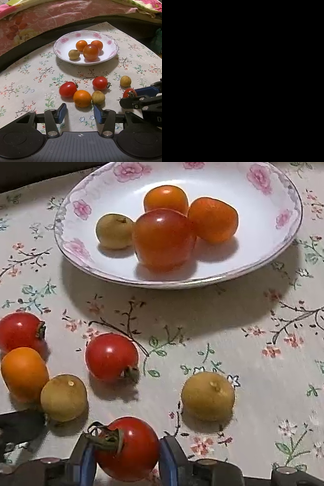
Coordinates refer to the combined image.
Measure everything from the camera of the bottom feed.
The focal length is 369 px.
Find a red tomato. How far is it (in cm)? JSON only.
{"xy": [127, 449], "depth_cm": 13.1}
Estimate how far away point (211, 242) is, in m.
0.237
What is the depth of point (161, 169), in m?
0.298
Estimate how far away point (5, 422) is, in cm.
17.0
